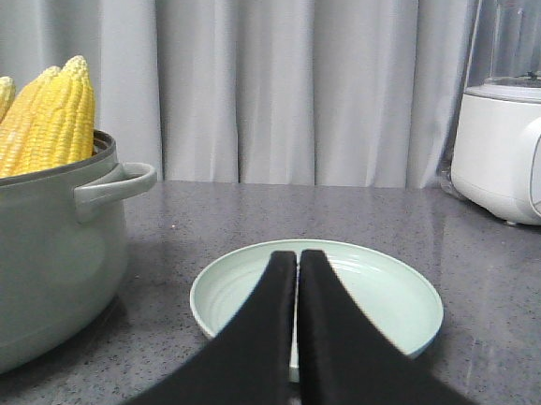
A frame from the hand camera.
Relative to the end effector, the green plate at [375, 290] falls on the right.
